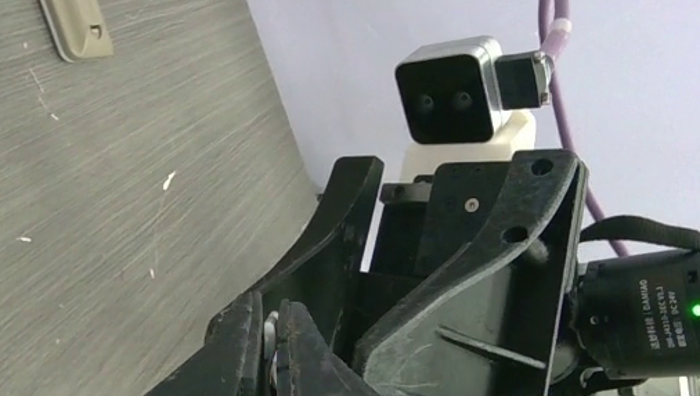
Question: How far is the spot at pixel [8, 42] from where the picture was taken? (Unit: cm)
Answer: 38.3 cm

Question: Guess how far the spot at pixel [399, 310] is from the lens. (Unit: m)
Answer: 0.175 m

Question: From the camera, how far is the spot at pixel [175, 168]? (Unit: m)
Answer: 0.530 m

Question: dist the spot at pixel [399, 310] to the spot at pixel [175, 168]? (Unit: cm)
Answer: 39.9 cm

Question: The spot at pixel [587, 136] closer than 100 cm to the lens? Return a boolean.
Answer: true

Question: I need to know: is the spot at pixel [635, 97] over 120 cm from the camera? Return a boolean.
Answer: false

